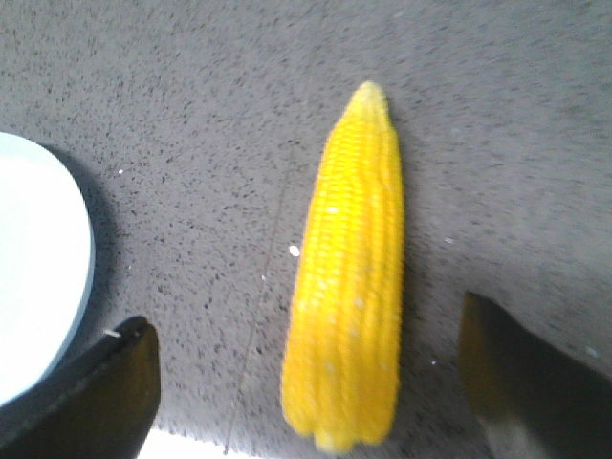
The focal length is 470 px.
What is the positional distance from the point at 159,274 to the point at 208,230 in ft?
0.12

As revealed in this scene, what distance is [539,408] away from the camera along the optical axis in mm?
84

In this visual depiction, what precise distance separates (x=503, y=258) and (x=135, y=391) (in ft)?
0.66

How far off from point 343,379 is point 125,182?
0.600 feet

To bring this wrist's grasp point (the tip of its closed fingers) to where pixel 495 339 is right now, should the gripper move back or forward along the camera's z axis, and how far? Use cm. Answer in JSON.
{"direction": "back", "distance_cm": 1.8}

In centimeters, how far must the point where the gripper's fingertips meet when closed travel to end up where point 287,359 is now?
9.4

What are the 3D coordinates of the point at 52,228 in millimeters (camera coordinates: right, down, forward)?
(-145, 6, 275)

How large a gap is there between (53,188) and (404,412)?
0.23 meters

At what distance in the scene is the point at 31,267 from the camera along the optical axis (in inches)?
10.63

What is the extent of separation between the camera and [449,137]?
0.28 metres

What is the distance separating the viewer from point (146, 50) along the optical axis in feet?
1.07

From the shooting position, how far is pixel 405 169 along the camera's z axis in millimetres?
272

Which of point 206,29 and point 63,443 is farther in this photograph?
point 206,29

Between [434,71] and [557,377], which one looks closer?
[557,377]

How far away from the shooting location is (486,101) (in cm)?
28.2

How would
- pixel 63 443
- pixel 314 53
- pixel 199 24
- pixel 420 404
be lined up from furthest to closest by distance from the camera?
pixel 199 24, pixel 314 53, pixel 420 404, pixel 63 443

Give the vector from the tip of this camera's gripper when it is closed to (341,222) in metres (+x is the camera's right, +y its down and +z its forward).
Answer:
(0.015, -0.030, 0.099)

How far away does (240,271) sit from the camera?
0.26 meters

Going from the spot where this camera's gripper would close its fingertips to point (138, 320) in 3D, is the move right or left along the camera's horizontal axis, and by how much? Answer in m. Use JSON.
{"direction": "left", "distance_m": 0.042}

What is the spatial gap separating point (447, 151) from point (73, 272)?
221 mm

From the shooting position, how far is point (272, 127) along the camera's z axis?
293 millimetres

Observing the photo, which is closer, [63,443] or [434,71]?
[63,443]

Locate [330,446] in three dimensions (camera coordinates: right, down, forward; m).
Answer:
(0.011, 0.092, 0.192)

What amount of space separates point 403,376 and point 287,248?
0.09 m

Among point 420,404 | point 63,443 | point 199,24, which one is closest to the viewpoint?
point 63,443

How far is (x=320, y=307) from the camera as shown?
201 millimetres

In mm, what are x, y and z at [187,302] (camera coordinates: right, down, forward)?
(-63, 46, 258)
